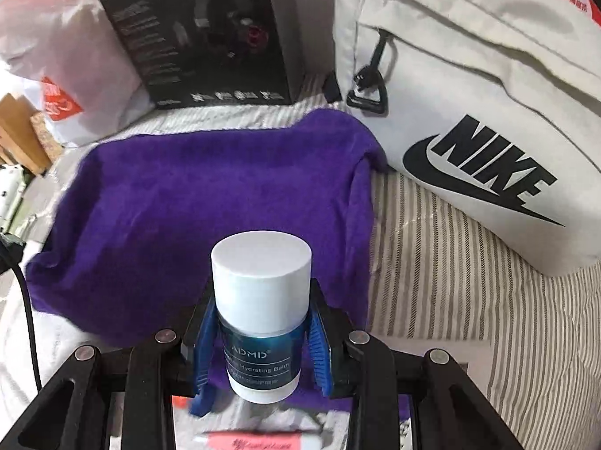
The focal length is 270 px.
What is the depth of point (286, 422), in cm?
14.8
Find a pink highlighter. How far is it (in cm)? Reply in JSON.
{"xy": [233, 442], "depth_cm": 13.6}
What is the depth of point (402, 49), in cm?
14.5
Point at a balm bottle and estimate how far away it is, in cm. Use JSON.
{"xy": [260, 269], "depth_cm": 8.2}
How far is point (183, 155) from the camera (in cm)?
27.9
